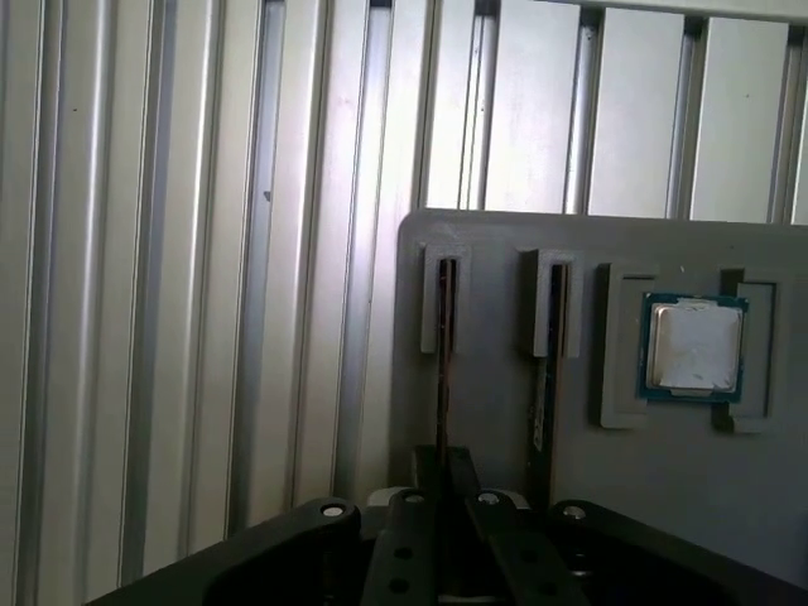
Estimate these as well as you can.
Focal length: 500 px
Query: Jaw opening for the square processor chip?
1. 1.8 centimetres
2. 3.5 centimetres
3. 6.9 centimetres
4. 13.6 centimetres
Result: 2
Query: Estimate the true distance between the square processor chip located at (x=691, y=335) and the grey parts tray located at (x=711, y=472).
1. 9.7 centimetres
2. 5.7 centimetres
Result: 2
